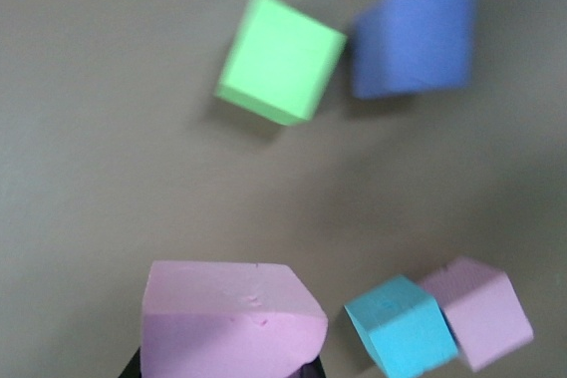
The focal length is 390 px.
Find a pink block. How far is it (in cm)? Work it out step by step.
Location: (475, 297)
Endpoints: (449, 325), (513, 289)
Apparent span = √((513 − 449)² + (325 − 289)²) = 73 px
True span ≈ 6.0 cm
Distance = focal length × true span / apparent span = 390 × 6.0 / 73 = 32.1 cm
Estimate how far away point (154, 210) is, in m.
0.321
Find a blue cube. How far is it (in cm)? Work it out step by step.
Location: (412, 40)
Endpoints: (354, 49), (471, 36)
Apparent span = √((471 − 354)² + (49 − 36)²) = 118 px
True span ≈ 8.0 cm
Distance = focal length × true span / apparent span = 390 × 8.0 / 118 = 26.4 cm
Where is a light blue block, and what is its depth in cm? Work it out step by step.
Location: (396, 317)
Endpoints: (380, 285), (425, 371)
Apparent span = √((425 − 380)² + (371 − 285)²) = 97 px
True span ≈ 8.1 cm
Distance = focal length × true span / apparent span = 390 × 8.1 / 97 = 32.6 cm
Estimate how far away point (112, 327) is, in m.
0.339
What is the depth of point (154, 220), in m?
0.323
